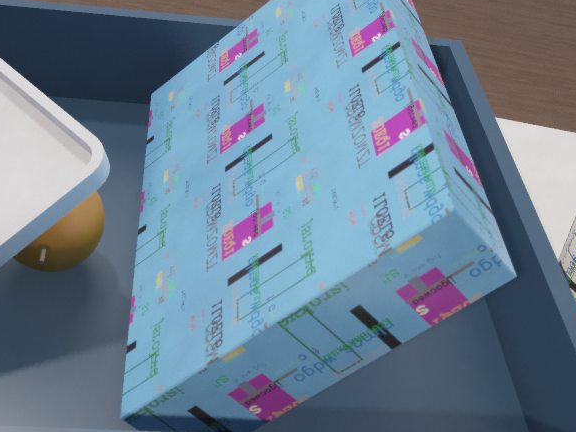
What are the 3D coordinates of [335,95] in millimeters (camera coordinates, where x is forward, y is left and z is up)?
(503, -25, 63)

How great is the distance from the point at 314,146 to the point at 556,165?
330 mm

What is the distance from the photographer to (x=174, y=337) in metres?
0.460

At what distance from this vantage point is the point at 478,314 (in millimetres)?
592

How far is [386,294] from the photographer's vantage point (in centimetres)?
40.8

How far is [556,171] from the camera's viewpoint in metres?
0.742

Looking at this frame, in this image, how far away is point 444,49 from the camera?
28.41 inches

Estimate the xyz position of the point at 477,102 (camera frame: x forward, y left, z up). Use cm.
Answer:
(65.7, -13.0, 7.8)

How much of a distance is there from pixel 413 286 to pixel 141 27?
0.369 metres

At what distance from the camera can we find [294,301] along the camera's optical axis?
1.358ft

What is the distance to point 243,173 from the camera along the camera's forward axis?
1.695ft

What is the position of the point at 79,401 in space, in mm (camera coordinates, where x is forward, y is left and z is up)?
(495, 108, -96)

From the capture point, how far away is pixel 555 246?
2.180 feet

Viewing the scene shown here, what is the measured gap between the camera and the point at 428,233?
1.277 feet
